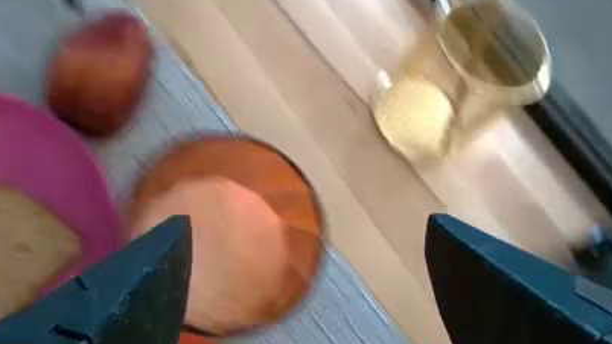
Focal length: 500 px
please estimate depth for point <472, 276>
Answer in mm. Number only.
95

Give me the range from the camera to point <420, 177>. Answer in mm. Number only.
386

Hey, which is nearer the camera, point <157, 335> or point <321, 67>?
point <157, 335>

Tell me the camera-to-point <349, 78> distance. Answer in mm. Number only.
401

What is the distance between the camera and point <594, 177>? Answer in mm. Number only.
425

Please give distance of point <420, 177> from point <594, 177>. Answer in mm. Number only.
155

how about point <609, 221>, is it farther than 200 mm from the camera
yes

